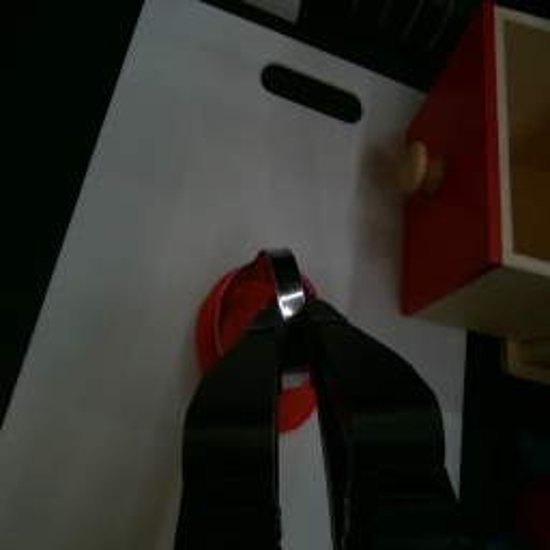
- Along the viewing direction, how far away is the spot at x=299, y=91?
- 28.1cm.
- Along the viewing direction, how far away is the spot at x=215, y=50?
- 27.8cm.
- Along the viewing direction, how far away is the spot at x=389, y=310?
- 24.9cm.
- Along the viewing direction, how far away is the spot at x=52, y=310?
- 21.8cm.
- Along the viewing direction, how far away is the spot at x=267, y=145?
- 26.6cm.
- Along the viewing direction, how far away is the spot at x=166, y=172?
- 25.0cm.
